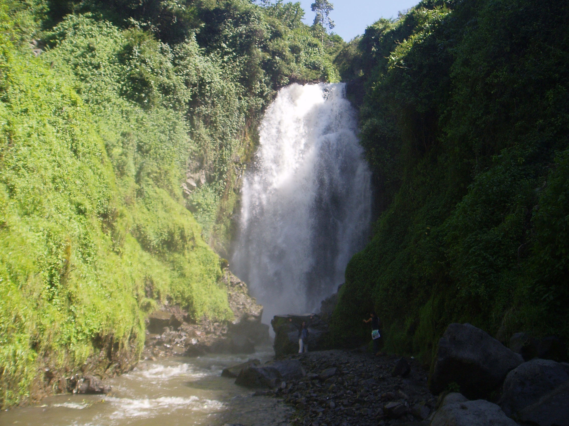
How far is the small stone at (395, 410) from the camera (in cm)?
631.6
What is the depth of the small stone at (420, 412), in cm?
615.2
